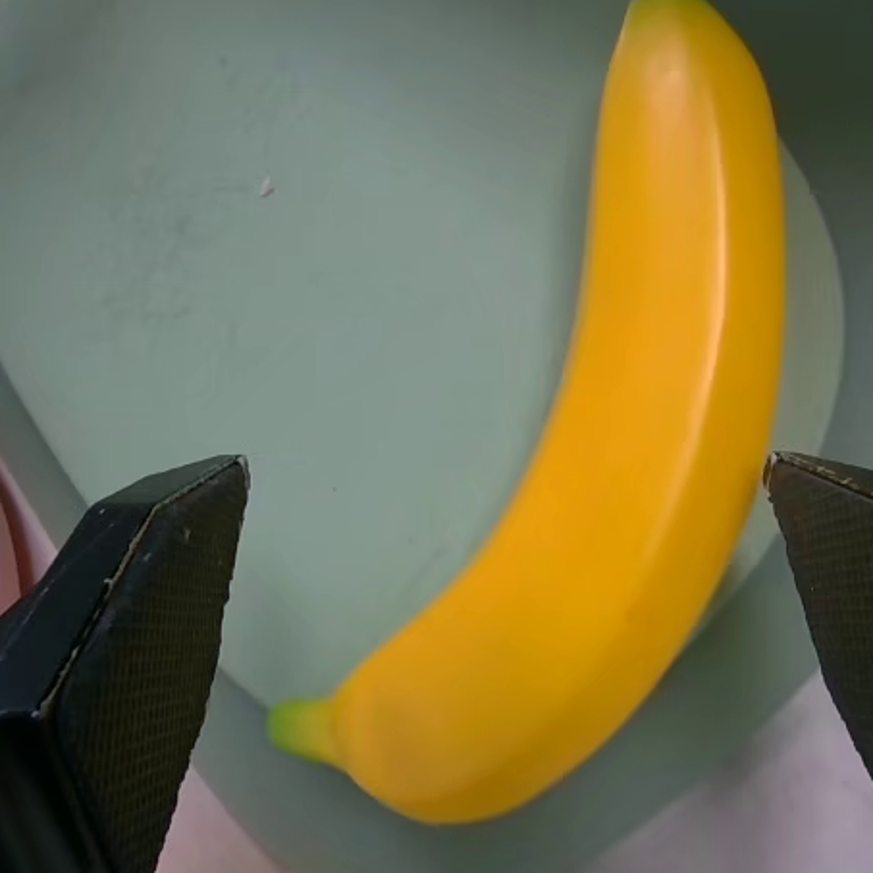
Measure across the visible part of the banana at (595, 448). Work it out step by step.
Real span ≈ 12.7 cm
Opposite edges: (408, 816), (770, 105)
Span in the image = √((770 − 408)² + (816 − 105)²) = 798 px
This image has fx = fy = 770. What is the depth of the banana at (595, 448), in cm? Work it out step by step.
Depth = focal length × real span / span in the image = 770 × 12.7 / 798 = 12.3 cm
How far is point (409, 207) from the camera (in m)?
0.17
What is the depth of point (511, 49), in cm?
16.1
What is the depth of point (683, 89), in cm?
11.5
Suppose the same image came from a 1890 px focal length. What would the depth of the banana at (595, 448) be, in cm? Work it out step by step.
Depth = focal length × real span / span in the image = 1890 × 12.7 / 798 = 30.1 cm
